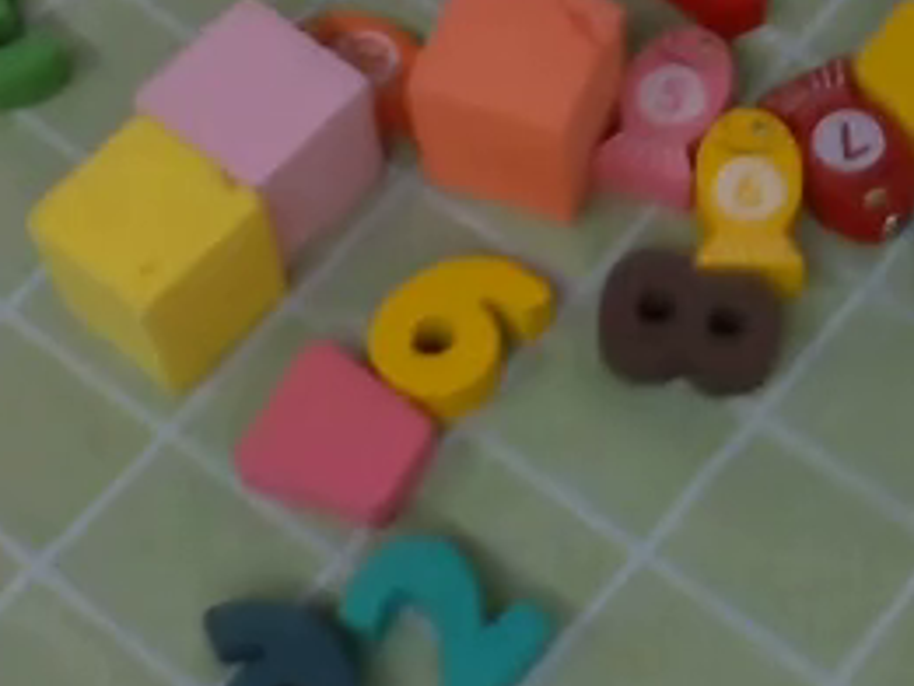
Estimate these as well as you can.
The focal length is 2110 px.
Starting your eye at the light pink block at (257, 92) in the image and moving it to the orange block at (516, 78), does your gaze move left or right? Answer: right
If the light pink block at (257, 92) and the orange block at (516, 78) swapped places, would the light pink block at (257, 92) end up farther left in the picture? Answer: no
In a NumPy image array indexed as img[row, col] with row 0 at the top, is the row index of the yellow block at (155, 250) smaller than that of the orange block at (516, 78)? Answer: no
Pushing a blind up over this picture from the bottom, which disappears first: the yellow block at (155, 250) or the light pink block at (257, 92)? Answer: the yellow block
